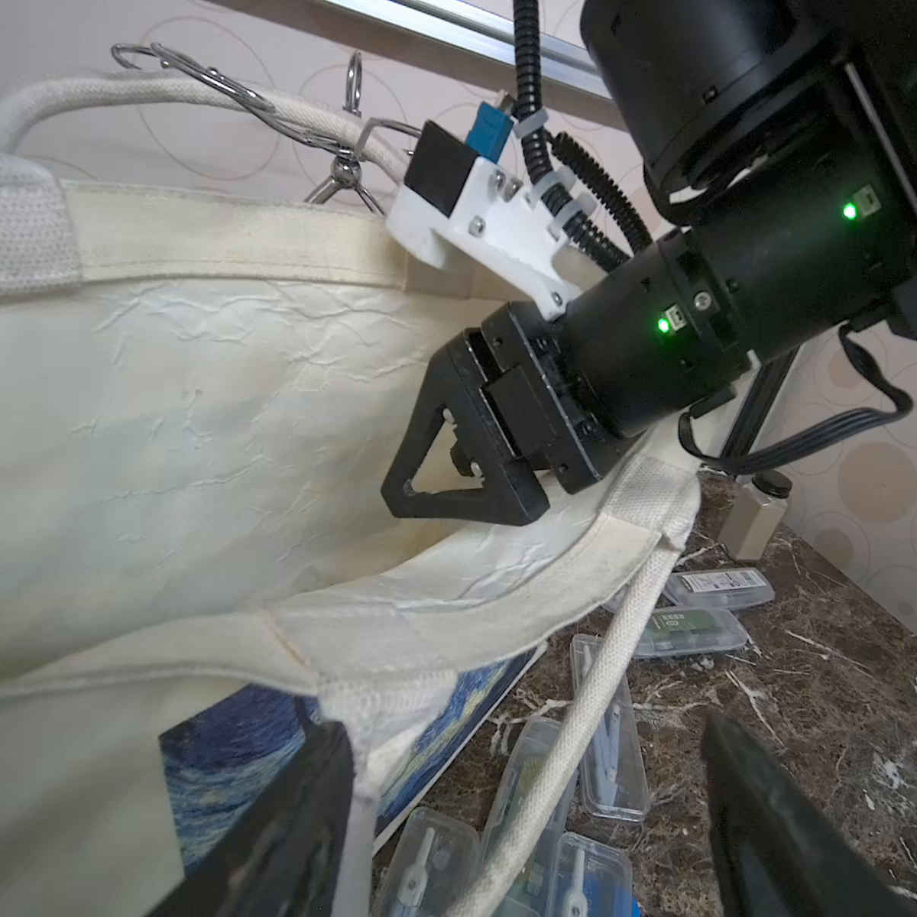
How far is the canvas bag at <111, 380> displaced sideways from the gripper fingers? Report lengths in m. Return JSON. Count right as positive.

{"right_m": -0.160}

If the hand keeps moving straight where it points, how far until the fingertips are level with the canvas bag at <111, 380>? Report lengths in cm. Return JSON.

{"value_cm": 12.7}

